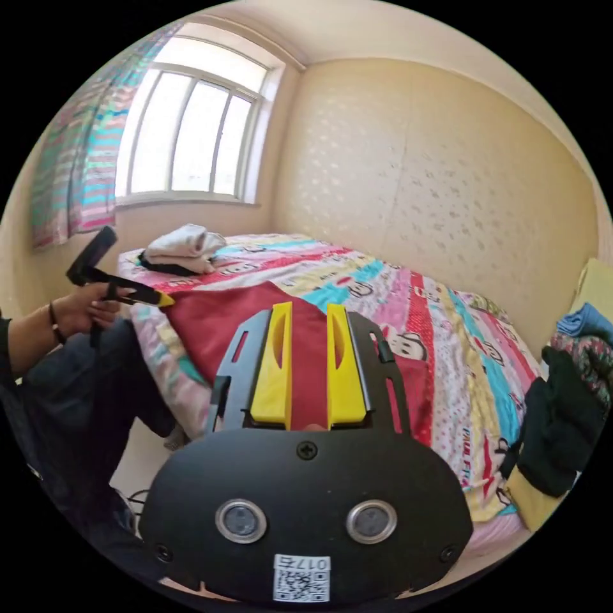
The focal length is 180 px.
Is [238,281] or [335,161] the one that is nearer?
[238,281]

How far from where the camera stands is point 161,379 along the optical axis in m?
0.26

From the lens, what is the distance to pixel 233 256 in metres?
0.87

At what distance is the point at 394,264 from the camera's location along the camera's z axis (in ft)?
5.02

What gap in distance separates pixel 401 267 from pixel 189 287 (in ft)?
5.30

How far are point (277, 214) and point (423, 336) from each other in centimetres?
206.8

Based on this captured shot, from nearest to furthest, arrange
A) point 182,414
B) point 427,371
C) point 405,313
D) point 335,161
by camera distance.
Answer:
point 182,414 → point 427,371 → point 405,313 → point 335,161

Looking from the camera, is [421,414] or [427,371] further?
[427,371]

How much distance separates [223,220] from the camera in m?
1.53

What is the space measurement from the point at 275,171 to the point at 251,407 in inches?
94.96

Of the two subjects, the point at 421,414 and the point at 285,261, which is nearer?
the point at 421,414

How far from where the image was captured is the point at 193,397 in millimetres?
235

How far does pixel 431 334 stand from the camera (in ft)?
1.77

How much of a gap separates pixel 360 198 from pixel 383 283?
101.8 centimetres

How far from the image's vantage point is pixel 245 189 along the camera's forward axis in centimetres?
171.0

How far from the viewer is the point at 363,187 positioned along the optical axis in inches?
55.61

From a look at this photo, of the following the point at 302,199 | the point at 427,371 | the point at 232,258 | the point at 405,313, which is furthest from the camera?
the point at 302,199

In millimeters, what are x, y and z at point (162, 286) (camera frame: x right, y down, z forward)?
(-451, -80, 456)

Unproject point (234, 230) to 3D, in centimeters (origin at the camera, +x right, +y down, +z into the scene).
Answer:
(-74.6, -85.8, 168.7)

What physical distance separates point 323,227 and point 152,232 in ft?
5.25

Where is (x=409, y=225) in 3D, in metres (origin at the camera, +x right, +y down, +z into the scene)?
(0.932, -0.770, 1.337)

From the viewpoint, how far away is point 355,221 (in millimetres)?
1574

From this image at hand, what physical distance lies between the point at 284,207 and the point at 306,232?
0.43 m
